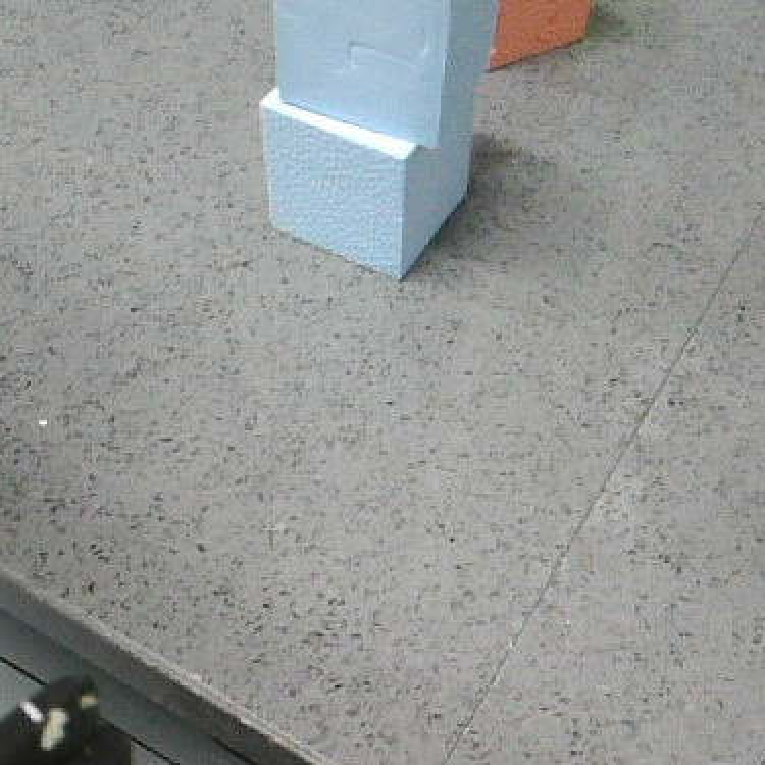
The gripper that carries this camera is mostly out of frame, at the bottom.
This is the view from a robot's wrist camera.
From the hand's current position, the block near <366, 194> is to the left.
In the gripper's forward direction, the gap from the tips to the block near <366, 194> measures 0.28 m.
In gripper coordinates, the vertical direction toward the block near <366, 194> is up.
